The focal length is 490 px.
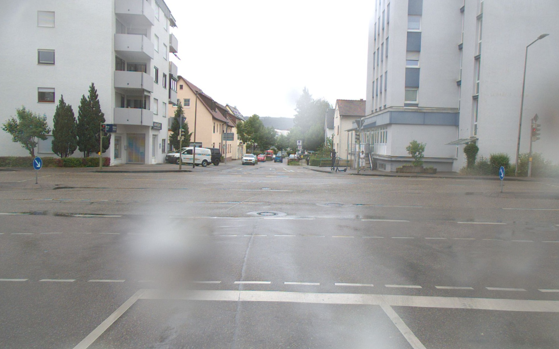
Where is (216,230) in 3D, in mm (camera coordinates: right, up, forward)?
(-1650, -1384, 12647)

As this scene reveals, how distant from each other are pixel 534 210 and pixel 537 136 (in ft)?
64.0

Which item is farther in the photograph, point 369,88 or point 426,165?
point 369,88

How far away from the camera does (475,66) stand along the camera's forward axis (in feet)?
117

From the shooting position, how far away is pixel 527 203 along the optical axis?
63.6 ft

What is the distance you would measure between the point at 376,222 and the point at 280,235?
145 inches

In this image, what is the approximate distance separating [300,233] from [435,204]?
349 inches

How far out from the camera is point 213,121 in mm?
69732

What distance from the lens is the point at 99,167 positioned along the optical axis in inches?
1423

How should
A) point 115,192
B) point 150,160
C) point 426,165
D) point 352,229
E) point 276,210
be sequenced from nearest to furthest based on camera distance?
1. point 352,229
2. point 276,210
3. point 115,192
4. point 426,165
5. point 150,160

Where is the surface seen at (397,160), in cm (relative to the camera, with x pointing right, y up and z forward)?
(981, 111, 4004)

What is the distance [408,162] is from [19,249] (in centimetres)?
3434

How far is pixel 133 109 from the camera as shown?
42477 mm

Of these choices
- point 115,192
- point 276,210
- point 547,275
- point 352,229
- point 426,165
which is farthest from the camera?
point 426,165

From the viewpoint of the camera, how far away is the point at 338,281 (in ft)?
22.9

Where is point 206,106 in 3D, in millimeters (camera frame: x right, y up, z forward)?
(-10222, 9066, 68021)

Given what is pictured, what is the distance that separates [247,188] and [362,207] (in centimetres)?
772

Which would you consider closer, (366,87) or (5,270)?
(5,270)

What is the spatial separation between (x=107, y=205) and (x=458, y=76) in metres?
31.2

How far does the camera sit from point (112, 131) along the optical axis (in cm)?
3756

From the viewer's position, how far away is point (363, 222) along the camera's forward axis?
14215 mm

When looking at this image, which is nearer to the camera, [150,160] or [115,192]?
[115,192]

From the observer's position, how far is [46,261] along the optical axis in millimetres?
8379
